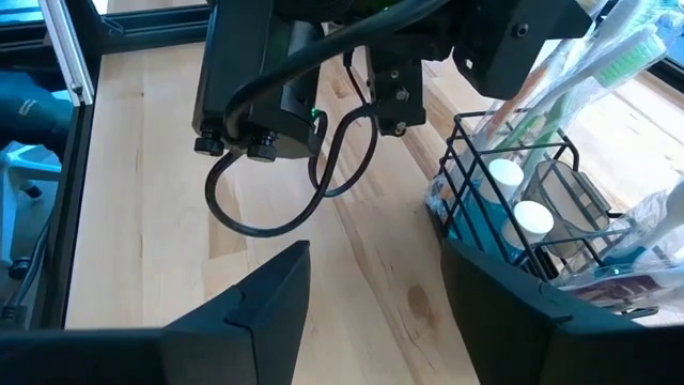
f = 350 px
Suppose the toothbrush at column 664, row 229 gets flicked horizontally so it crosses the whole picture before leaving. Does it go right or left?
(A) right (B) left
(B)
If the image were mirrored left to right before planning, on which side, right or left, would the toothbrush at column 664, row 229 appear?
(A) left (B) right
(A)
